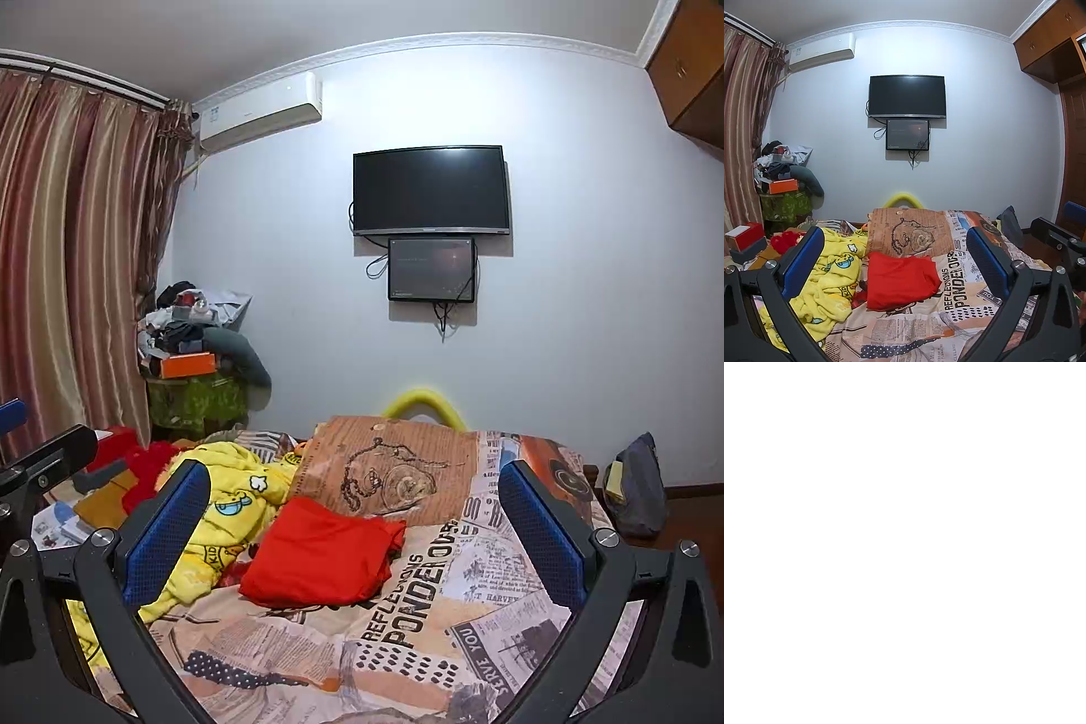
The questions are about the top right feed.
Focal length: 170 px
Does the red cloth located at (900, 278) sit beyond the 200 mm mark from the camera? yes
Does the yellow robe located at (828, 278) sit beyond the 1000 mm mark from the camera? no
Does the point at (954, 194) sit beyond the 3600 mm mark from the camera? no
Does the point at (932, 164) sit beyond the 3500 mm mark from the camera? no
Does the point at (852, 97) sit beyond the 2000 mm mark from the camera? no
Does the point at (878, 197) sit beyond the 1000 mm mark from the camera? yes
